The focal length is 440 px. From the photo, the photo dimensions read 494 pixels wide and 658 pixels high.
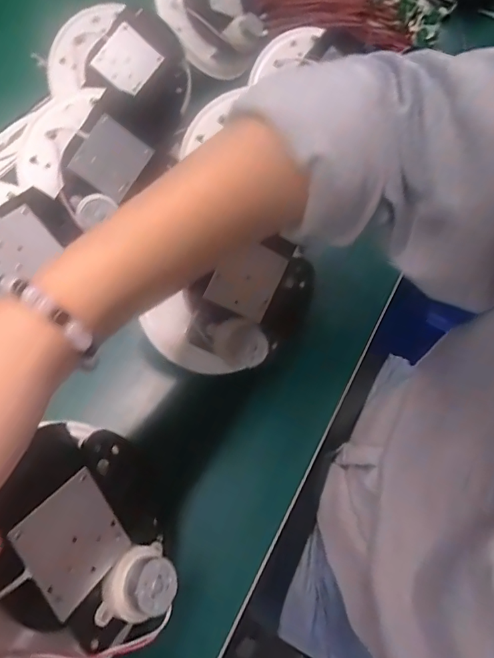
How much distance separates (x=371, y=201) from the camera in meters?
0.22

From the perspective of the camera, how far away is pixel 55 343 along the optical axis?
0.14 meters

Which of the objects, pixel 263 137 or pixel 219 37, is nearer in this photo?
pixel 263 137

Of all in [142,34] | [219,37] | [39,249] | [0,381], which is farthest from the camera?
[219,37]

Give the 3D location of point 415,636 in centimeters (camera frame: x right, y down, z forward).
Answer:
(10.0, 18.4, 29.2)

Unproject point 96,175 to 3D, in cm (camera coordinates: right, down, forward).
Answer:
(-11.1, -11.3, 30.9)

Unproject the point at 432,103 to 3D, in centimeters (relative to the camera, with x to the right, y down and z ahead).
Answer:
(8.3, -10.3, 19.7)

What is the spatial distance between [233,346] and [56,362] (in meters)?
0.15

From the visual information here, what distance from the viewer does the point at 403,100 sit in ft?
0.66

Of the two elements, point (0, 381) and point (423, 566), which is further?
point (423, 566)

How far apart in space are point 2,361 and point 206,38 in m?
0.42

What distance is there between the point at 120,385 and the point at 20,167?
18.3cm

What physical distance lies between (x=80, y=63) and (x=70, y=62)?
0.01 metres

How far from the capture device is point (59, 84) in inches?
14.59

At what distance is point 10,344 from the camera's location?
0.429 feet

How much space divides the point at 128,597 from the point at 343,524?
21.5cm

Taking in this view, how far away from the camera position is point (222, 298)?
0.930 feet

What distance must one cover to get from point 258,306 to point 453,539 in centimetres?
19.0

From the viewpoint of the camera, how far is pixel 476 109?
19.0cm

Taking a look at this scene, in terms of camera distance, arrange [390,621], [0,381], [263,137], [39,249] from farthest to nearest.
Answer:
[390,621] > [39,249] > [263,137] > [0,381]

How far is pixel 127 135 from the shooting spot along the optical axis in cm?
31.0

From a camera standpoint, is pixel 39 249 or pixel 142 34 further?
pixel 142 34

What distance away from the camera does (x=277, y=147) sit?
184 mm
